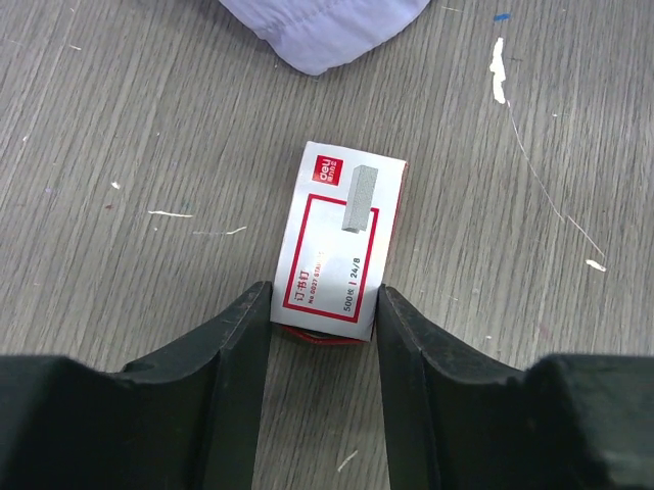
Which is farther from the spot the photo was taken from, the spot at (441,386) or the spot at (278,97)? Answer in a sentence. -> That would be the spot at (278,97).
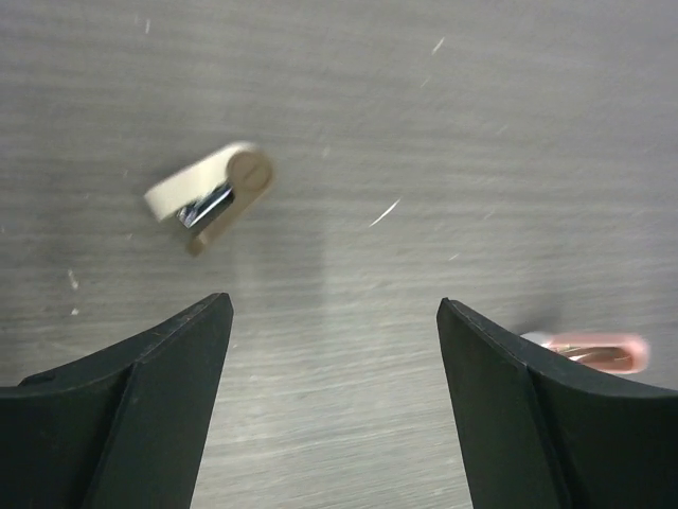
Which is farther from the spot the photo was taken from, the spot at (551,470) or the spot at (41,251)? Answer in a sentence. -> That would be the spot at (41,251).
